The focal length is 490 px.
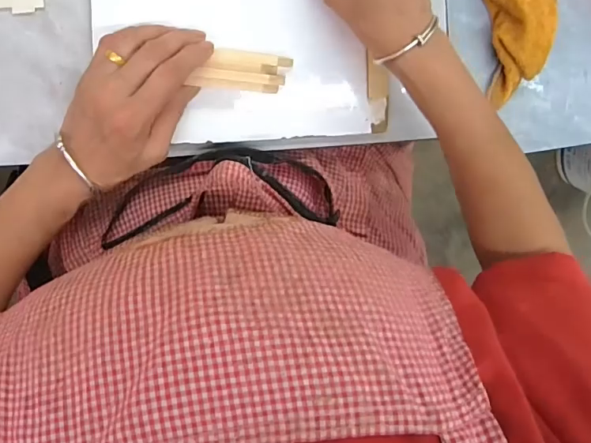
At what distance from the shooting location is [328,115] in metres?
0.382

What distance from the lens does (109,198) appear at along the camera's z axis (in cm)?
36.2

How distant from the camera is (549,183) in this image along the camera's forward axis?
4.023 ft

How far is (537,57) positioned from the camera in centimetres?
38.5

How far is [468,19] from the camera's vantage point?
0.388 m

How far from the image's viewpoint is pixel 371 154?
17.71 inches

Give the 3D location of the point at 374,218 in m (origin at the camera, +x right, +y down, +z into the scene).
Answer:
(0.069, -0.002, 0.423)

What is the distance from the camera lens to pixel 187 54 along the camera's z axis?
300 mm

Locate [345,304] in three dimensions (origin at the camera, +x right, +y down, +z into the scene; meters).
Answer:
(0.025, 0.041, 0.238)

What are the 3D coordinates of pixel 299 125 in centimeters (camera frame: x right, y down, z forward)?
(0.4, -7.6, 37.9)

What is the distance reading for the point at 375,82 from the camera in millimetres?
377

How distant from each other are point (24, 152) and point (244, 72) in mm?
186

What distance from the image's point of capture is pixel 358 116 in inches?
15.14

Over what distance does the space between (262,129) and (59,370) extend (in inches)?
9.59
